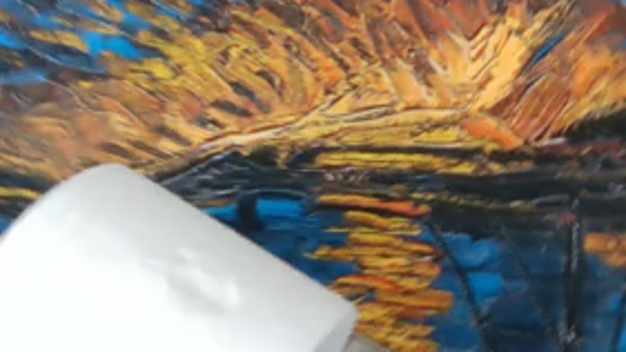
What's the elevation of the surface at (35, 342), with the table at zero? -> Around 11.7 cm
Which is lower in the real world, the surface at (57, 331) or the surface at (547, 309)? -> The surface at (547, 309)
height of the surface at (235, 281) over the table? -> Around 9.4 cm
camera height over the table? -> Around 44.3 cm
